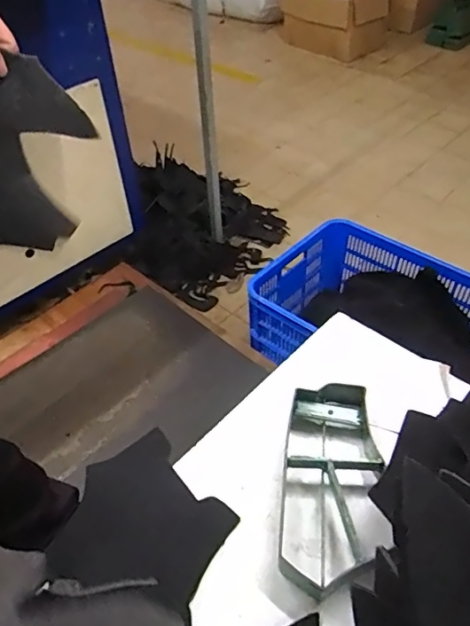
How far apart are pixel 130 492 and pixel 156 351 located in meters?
0.919

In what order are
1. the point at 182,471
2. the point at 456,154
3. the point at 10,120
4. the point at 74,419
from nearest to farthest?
the point at 182,471, the point at 10,120, the point at 74,419, the point at 456,154

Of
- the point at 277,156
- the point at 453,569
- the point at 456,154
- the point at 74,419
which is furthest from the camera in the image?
the point at 277,156

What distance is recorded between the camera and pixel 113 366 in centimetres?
131.8

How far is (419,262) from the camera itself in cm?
129.0

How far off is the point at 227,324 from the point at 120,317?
0.352 m

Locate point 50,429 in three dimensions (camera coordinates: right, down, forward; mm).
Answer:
(-436, 275, 1174)

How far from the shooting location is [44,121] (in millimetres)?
544

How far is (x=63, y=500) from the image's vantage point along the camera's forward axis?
33.24 inches

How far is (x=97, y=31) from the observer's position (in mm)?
1327

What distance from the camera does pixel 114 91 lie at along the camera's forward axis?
4.662 feet

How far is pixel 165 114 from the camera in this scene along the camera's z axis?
9.063 feet

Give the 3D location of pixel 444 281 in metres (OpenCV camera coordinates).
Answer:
(0.529, -0.079, 1.256)

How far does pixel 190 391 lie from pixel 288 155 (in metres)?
1.641

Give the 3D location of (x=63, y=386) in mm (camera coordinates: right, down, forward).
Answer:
(-446, 190, 1294)

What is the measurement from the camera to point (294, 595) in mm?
361

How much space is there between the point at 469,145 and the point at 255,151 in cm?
100.9

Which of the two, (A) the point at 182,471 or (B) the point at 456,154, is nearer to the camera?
(A) the point at 182,471

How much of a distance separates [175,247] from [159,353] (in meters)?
0.558

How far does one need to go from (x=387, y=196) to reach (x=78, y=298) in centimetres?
130.6

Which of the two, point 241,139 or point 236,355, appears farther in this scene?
point 241,139

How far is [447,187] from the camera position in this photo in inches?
78.25

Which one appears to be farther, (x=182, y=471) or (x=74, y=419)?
(x=74, y=419)
